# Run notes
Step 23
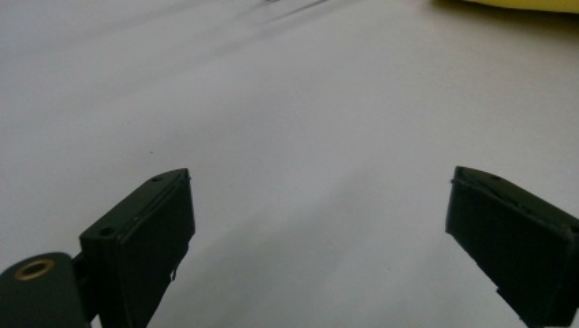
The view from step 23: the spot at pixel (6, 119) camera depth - 155 millimetres
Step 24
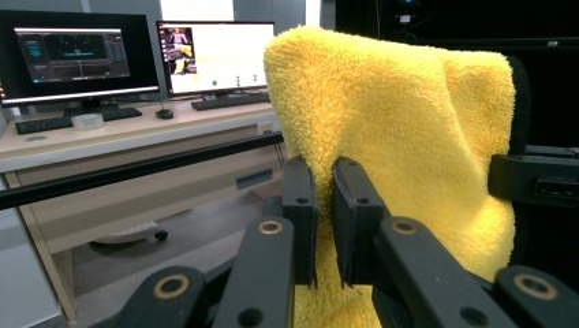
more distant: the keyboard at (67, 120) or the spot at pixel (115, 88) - the spot at pixel (115, 88)
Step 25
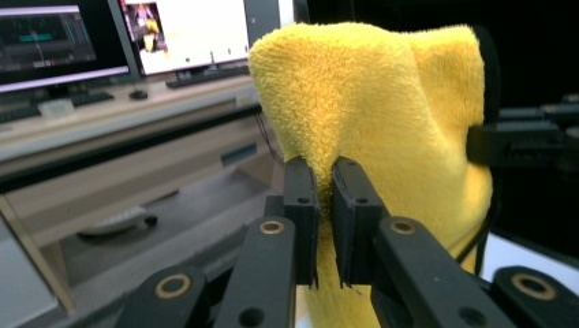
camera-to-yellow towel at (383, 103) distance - 118 millimetres
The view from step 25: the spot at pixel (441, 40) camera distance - 153 millimetres
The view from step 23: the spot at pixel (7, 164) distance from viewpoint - 141 millimetres
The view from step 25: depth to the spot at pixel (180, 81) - 1450 millimetres
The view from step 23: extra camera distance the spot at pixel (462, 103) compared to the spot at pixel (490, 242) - 112 millimetres
